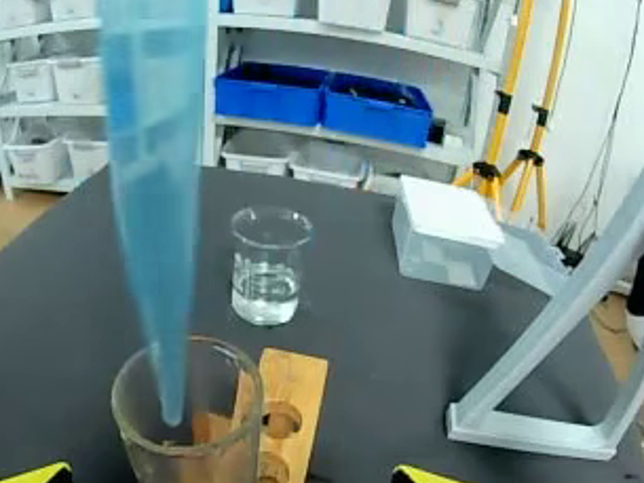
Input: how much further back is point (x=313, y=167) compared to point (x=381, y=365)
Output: 1614 millimeters
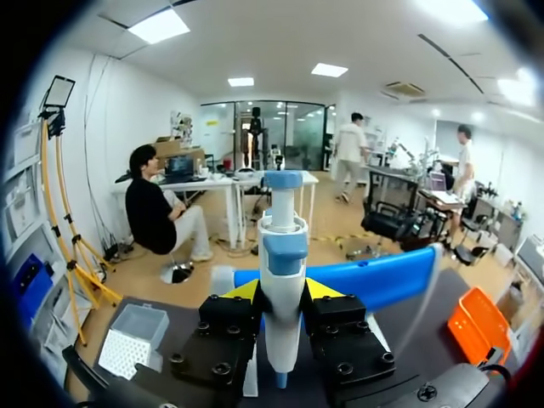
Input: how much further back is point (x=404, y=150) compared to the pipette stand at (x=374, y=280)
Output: 1889 millimeters
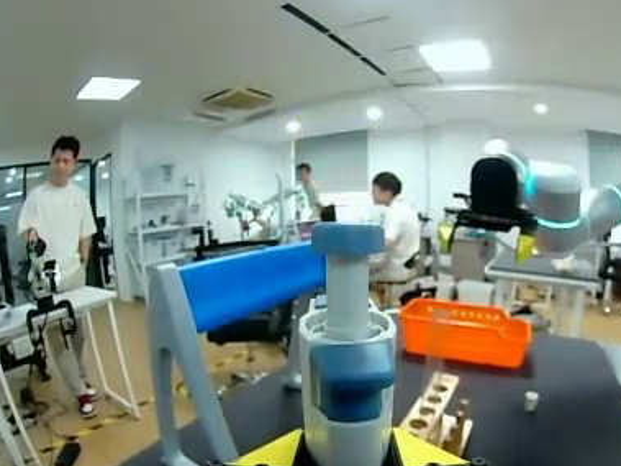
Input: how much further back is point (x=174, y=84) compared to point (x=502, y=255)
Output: 1298 millimeters
